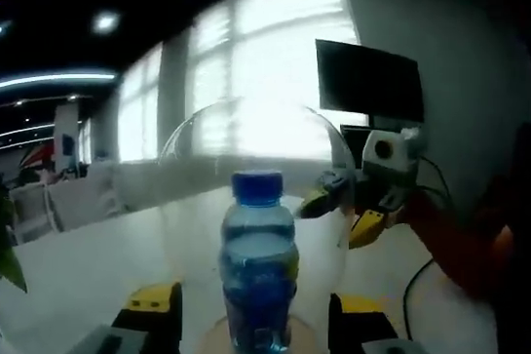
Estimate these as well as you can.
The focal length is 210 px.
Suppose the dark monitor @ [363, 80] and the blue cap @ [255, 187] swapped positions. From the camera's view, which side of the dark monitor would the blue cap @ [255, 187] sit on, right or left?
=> right
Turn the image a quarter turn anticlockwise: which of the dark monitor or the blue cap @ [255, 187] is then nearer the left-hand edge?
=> the dark monitor
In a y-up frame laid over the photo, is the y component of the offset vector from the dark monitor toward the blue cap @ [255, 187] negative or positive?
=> negative
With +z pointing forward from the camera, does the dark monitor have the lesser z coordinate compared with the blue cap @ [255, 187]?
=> no
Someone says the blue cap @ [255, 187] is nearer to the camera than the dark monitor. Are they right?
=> yes
